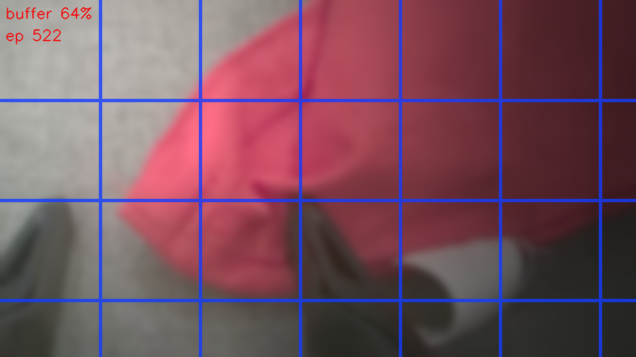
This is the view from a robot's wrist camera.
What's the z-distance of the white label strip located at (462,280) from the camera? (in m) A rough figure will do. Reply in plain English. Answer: The depth of the white label strip located at (462,280) is 0.10 meters.
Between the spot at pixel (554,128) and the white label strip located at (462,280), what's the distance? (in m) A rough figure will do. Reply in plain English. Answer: The direct distance between the spot at pixel (554,128) and the white label strip located at (462,280) works out to 0.04 meters.
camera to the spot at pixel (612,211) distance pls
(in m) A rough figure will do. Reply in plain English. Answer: The distance from the camera to the spot at pixel (612,211) is 0.12 meters.
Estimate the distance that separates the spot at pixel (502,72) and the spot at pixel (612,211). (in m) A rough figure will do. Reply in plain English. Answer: Straight-line distance, the spot at pixel (502,72) to the spot at pixel (612,211): 0.04 meters.
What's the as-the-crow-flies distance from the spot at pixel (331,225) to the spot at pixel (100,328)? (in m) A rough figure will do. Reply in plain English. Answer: The Euclidean distance from the spot at pixel (331,225) to the spot at pixel (100,328) measures 0.04 meters.
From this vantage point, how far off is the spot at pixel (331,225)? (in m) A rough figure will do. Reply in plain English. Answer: Judging by eye, the spot at pixel (331,225) is 0.10 meters from the camera.
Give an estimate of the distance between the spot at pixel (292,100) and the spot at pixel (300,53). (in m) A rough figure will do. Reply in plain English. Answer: The spot at pixel (292,100) and the spot at pixel (300,53) sit about 0.01 meters from each other.
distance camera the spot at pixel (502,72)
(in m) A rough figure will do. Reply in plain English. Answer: From the viewpoint of this photo, the spot at pixel (502,72) is 0.12 meters away.
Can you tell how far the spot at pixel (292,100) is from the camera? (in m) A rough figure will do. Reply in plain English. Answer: Measured from the camera, the spot at pixel (292,100) is 0.11 meters away.
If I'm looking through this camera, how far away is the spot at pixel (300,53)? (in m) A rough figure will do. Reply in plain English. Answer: The image puts the spot at pixel (300,53) at a depth of 0.12 meters.
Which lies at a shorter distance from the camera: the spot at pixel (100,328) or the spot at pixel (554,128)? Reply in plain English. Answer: Weighing the spot at pixel (100,328) against the spot at pixel (554,128) for camera distance, the nearer is the spot at pixel (100,328).
